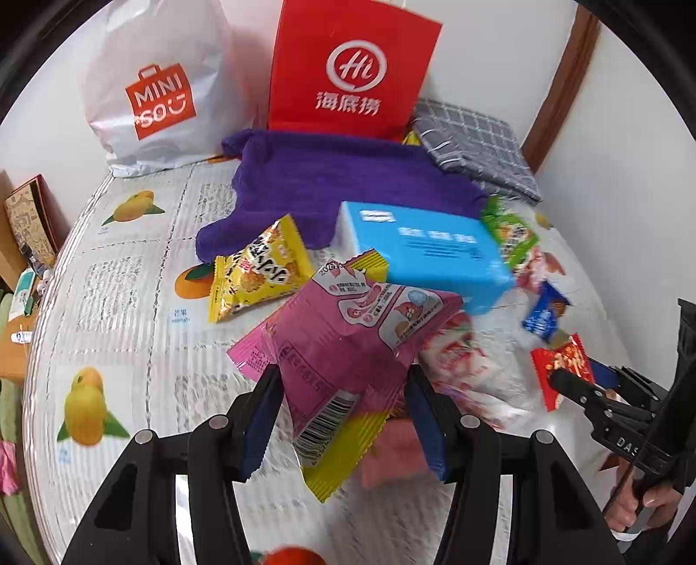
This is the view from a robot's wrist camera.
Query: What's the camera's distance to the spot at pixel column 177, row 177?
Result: about 28.4 cm
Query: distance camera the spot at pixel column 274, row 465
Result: about 14.2 cm
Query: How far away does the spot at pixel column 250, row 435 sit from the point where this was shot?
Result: about 7.2 cm
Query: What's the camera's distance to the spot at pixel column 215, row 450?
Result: about 6.1 cm
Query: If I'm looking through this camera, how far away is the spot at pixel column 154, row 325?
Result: about 17.4 cm
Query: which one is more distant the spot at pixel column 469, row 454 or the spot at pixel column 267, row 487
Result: the spot at pixel column 267, row 487
